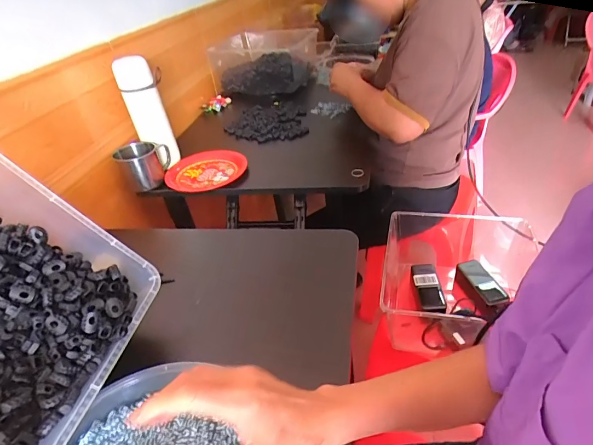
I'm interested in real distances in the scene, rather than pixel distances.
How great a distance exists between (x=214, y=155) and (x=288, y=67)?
38.5 cm

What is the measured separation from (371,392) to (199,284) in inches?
17.46

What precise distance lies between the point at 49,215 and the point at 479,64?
0.87 m

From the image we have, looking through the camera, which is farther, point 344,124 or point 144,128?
point 344,124

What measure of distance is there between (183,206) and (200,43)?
52.4 centimetres

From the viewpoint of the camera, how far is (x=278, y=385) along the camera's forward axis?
293mm

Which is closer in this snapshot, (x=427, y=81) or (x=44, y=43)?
(x=427, y=81)

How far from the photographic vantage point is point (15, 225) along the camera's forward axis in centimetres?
45.1

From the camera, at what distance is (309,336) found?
74.9cm

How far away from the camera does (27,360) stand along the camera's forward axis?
1.277 feet

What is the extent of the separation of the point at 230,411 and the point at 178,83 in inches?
41.58

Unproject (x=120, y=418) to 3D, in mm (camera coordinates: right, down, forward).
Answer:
(-175, 197, 393)

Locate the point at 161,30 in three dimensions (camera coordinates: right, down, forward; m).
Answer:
(-0.333, -0.477, 0.967)

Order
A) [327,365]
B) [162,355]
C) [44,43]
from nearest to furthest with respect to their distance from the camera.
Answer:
1. [162,355]
2. [327,365]
3. [44,43]

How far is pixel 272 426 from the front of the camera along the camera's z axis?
26.6 centimetres

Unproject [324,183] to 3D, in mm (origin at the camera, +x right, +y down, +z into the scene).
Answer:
(78, -104, 990)

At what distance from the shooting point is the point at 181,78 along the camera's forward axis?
1105 mm

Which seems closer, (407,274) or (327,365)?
(327,365)

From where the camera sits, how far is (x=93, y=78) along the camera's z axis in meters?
0.75

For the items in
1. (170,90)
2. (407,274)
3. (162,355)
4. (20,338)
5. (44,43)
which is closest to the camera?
(20,338)

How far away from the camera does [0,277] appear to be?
1.350 feet

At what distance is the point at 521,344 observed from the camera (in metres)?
0.28

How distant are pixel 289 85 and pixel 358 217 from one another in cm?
48.1
